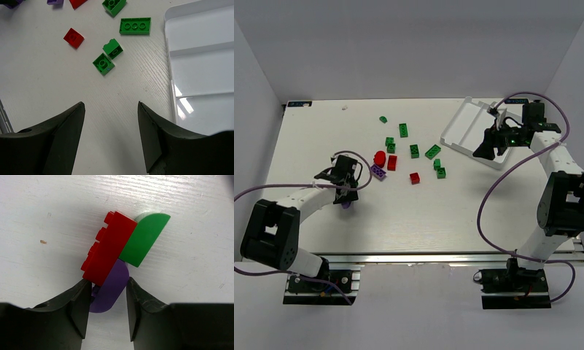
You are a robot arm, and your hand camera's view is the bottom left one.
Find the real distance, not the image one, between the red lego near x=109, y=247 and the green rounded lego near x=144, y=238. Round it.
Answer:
3 cm
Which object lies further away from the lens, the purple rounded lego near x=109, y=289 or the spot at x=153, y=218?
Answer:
The purple rounded lego near x=109, y=289 sits farther back.
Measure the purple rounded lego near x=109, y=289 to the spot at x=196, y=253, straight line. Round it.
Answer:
roughly 10 cm
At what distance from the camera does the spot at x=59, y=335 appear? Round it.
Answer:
The camera is 7 cm from the spot at x=59, y=335.
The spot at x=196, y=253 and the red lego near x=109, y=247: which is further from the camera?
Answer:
I think the spot at x=196, y=253.
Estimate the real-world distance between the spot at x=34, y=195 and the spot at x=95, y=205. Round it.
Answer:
Just about 6 cm.
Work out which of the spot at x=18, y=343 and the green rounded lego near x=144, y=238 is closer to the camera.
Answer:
It's the spot at x=18, y=343.
